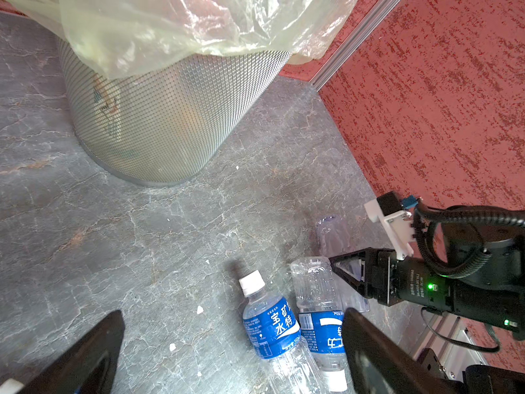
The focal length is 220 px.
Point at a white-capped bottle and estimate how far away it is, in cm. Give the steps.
Location: (271, 323)
Edge pixels: (254, 347), (299, 328)
Span in pixels = sqrt((299 - 254)^2 + (347 - 328)^2) = 49 px
Real span ≈ 6.0 cm
Distance = focal length * real span / span in pixels = 220 * 6.0 / 49 = 26.9 cm
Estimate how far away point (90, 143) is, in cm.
28.0
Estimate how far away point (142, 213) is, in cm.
30.6
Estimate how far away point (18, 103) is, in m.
0.29
